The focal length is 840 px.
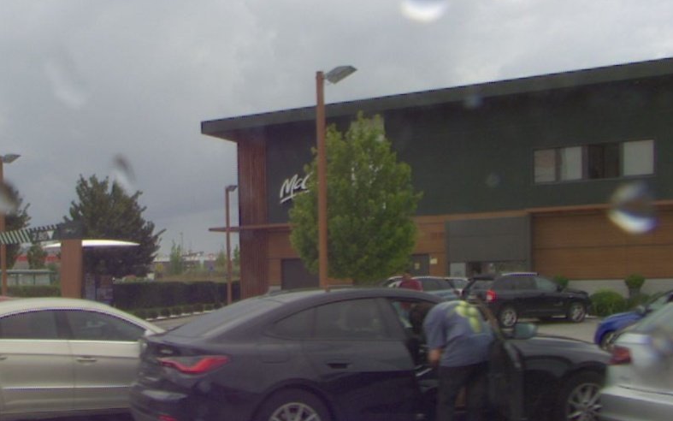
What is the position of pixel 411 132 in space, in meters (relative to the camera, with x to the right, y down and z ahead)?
(3.32, -3.42, 41.27)

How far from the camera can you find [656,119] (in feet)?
124

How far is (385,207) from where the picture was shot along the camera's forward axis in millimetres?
19211

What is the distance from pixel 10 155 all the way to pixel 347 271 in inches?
552

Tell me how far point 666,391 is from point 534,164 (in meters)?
33.7

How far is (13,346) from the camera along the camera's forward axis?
8.22 meters

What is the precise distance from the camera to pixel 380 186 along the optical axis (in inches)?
817

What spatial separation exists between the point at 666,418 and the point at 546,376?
58.0 inches

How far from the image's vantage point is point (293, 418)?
22.0 feet

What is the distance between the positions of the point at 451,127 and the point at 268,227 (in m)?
9.59

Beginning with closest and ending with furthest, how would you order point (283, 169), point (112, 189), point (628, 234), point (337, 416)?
1. point (337, 416)
2. point (628, 234)
3. point (112, 189)
4. point (283, 169)

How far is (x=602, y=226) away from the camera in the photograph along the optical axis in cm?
3821

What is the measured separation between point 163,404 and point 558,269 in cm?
3401

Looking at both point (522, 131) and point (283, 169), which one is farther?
point (283, 169)

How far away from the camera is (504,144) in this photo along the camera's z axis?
3976 cm

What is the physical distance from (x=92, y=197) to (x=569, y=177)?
21.7 m

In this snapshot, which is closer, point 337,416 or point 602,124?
point 337,416

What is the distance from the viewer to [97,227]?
3949 centimetres

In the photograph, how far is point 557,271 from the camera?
1522 inches

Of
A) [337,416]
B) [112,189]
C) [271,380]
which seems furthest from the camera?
[112,189]

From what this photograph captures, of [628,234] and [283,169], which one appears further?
[283,169]

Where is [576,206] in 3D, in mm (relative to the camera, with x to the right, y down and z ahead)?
(9975, -33, 38581)

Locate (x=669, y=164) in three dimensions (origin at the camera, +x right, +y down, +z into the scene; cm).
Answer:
(1312, -161, 3749)
